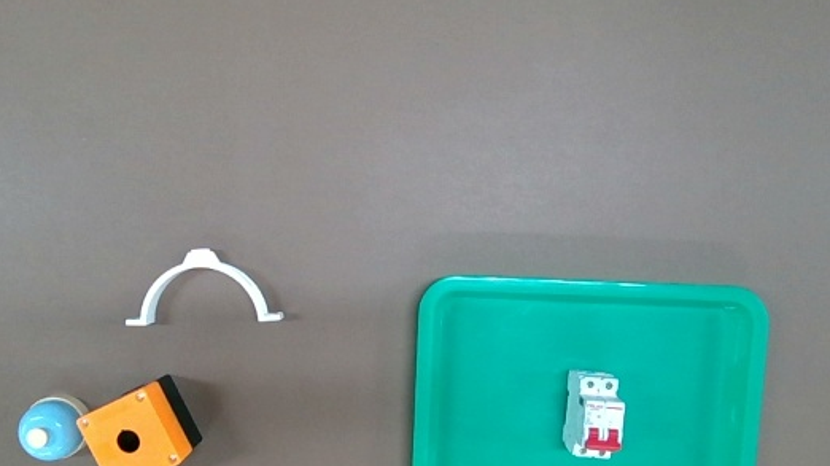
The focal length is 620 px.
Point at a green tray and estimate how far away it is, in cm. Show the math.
Pixel: (501, 339)
Endpoints: (416, 407), (759, 420)
Size in the image = √((759 - 416)² + (420 - 407)²) = 343 px
Real size ≈ 33.2 cm
Depth = focal length · real size / size in the image = 620 · 33.2 / 343 = 60.0 cm
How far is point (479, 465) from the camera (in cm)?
62.2
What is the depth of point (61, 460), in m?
0.628
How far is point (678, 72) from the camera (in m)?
0.582
